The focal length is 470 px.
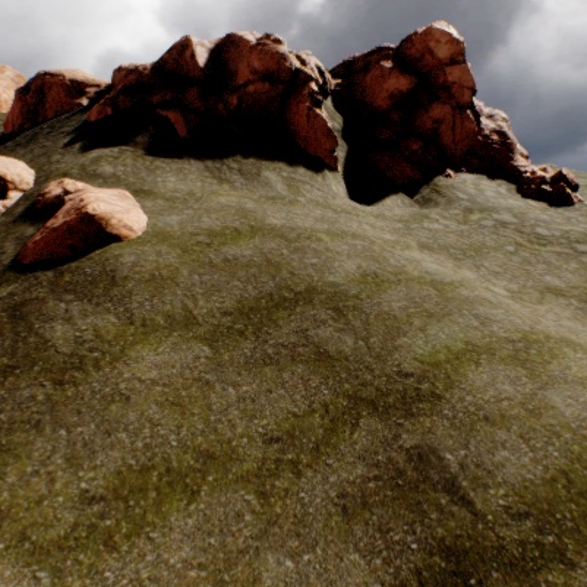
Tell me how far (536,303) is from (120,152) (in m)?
15.9

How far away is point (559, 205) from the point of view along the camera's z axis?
74.2ft

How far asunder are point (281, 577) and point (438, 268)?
9364 mm

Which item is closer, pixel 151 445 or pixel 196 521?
pixel 196 521

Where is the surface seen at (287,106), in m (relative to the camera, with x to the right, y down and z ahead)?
(-0.21, -8.38, 20.72)

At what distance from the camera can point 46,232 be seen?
42.1 ft

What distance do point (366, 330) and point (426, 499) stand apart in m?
4.13

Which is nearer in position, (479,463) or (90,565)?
(90,565)

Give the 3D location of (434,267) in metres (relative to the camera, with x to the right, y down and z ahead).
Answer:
(4.21, -0.80, 13.66)

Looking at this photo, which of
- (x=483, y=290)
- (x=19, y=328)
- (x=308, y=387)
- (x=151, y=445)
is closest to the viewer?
(x=151, y=445)

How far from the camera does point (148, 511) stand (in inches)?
304

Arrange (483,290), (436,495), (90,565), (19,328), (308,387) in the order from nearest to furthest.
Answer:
(90,565) < (436,495) < (308,387) < (19,328) < (483,290)

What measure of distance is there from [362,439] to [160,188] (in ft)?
37.9

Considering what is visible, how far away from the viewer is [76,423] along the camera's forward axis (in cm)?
876

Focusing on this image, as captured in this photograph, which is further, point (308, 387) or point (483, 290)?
point (483, 290)

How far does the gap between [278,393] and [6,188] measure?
13.1 metres

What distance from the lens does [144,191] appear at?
52.4 ft

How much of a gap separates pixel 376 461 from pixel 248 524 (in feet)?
7.83

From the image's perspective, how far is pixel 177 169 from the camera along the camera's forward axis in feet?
57.8

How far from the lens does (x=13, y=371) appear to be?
9646 millimetres

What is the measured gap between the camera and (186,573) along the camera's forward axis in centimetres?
703

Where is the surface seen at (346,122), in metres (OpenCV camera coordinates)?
(2.88, -9.22, 24.75)

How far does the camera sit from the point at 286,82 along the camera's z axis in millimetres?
20479
